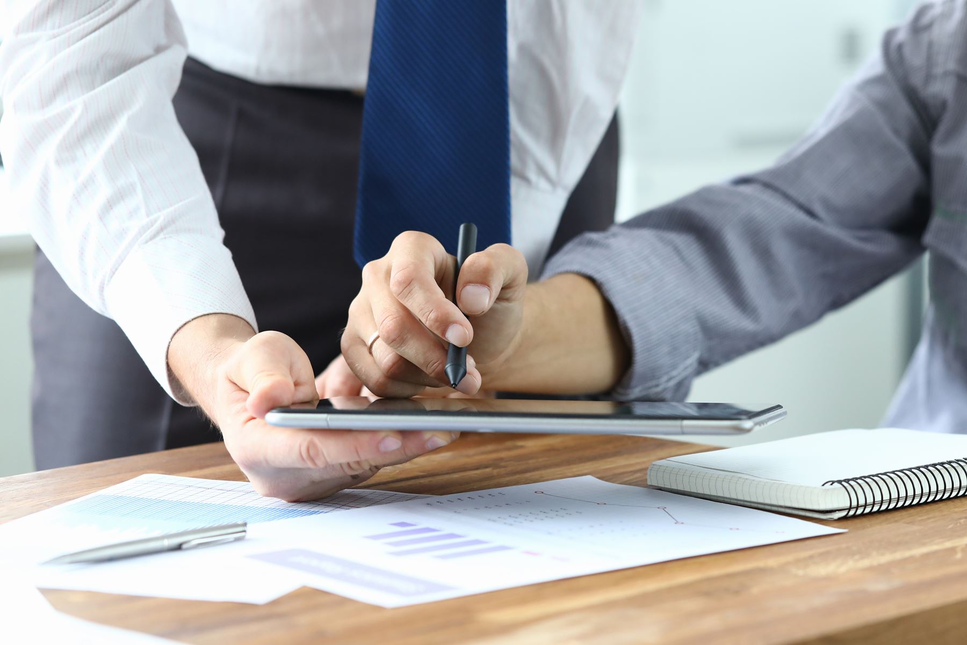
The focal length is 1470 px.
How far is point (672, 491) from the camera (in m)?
0.686
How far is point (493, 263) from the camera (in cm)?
69.5
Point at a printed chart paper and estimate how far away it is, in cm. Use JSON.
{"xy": [512, 539], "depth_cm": 60.3}
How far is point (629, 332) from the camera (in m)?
0.894
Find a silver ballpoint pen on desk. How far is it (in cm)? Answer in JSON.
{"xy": [158, 543], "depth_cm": 59.7}
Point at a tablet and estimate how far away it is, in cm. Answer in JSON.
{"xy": [524, 416], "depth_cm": 60.0}
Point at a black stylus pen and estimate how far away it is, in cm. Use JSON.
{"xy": [454, 351], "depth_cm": 69.1}
